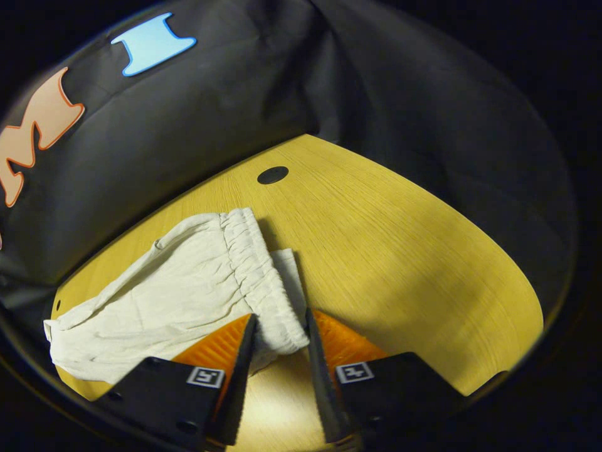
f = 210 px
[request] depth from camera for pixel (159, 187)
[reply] 36.3 cm
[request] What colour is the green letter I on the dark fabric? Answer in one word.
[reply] Blue
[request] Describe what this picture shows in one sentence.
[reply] A two-fingered gripper with orange pads is at a pale garment with a gathered edge on a wooden surface, with dark fabric and colourful letters behind it.
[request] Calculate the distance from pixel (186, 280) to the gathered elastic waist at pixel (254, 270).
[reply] 8.5 cm
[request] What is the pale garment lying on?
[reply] A yellowish wooden surface
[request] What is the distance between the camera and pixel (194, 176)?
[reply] 39.7 cm
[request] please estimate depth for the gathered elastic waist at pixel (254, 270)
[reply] 15.2 cm
